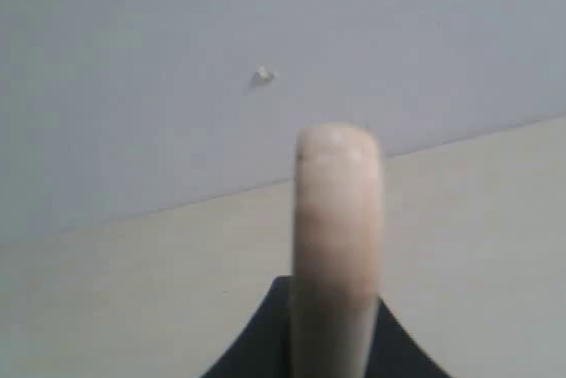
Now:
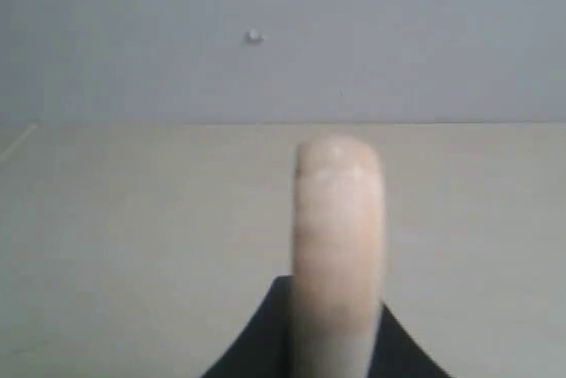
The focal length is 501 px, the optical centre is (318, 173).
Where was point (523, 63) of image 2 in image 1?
[563, 34]
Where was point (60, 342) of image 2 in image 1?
out of view
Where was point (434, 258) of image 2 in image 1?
[563, 243]
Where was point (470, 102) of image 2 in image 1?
[509, 92]
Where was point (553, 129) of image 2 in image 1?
out of view
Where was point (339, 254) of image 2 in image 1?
moved
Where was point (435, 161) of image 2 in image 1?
[491, 159]
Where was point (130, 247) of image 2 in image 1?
[139, 352]
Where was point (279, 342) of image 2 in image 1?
on the gripper
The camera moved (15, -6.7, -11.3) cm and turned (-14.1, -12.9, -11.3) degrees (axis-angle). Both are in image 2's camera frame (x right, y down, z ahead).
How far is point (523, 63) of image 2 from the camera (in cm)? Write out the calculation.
Match in image 1: (563, 34)
Lens distortion: small
Corrected for the turn = (563, 34) rotated by (14.1, 12.9, 11.3) degrees = (806, -69)
Shift in x = 806 − 523 = 283 px
Pixels from centre = 806 − 318 = 488 px
Depth = (focal length × move right − pixels from centre × move ahead) ÷ shift = (501 × 15 − 488 × (-11.3)) ÷ 283 = (7515 − (-5514.4)) ÷ 283 = 13029.4 ÷ 283 = 46.0 cm
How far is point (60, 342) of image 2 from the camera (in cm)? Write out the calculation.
Match in image 1: out of view, so can't triangulate
Estimated depth ≈ 50.5 cm
